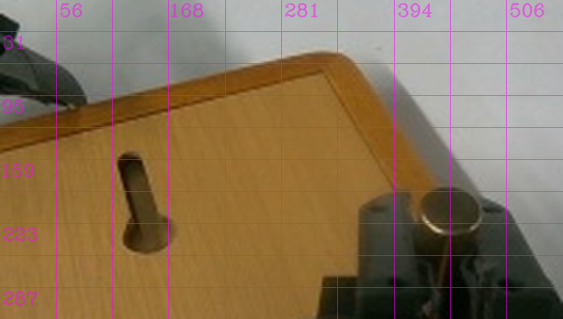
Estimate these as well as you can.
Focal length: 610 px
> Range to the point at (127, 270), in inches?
Roughly 4.5 inches from the viewpoint.
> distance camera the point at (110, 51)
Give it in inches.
10.1 inches or so.
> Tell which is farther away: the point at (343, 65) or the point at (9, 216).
The point at (343, 65) sits farther back.
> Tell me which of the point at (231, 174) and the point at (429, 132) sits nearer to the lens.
the point at (231, 174)
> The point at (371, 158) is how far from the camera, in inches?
I'd say 5.2 inches.
